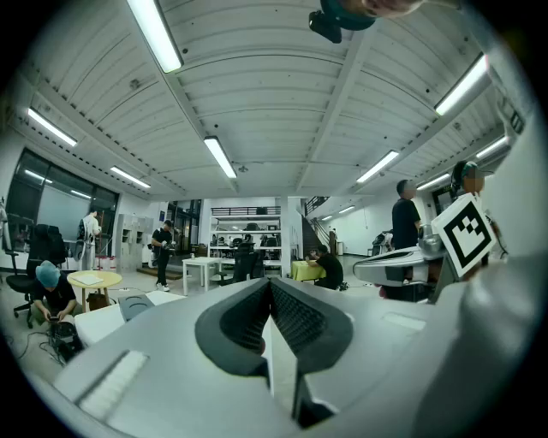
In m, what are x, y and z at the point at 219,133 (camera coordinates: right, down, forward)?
(-0.850, -1.410, 1.869)

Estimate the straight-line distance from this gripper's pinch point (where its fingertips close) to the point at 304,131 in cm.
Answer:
240.0

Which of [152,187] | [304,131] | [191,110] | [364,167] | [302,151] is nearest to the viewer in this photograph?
[191,110]

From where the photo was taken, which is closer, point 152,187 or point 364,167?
point 364,167

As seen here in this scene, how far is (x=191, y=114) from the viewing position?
1.31m

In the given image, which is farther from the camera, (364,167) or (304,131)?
(364,167)

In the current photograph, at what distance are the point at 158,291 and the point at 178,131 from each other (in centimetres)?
232.5

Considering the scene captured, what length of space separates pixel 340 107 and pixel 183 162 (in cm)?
315.8

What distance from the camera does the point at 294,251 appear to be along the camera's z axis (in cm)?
516.6

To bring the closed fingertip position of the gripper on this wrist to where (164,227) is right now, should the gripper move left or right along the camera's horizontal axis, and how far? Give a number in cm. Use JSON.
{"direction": "left", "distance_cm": 255.1}

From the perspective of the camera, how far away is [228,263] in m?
3.14

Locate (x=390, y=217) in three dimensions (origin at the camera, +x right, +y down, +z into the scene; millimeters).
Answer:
(4264, 36, 3598)

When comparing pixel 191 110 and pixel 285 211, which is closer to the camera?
pixel 191 110

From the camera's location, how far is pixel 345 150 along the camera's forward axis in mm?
2280

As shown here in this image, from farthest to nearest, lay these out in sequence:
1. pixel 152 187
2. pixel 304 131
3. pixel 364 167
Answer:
pixel 152 187, pixel 364 167, pixel 304 131

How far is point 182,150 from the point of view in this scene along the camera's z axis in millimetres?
2128

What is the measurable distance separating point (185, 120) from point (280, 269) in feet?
13.20

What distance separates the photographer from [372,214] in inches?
172.89

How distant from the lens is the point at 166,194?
4.09 meters

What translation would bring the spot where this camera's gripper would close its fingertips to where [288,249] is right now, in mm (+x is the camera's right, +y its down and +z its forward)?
(514, 866, 3428)

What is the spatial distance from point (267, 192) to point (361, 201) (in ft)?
13.61

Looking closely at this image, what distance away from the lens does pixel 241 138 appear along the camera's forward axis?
6.696 ft

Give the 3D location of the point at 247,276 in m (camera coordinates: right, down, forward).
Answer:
(-0.370, 0.995, 2.006)

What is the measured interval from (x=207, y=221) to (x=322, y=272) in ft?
15.41

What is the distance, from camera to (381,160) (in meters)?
1.90

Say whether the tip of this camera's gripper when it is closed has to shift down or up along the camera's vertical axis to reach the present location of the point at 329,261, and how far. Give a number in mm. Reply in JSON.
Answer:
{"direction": "down", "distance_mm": 879}

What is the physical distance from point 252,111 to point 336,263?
3110 mm
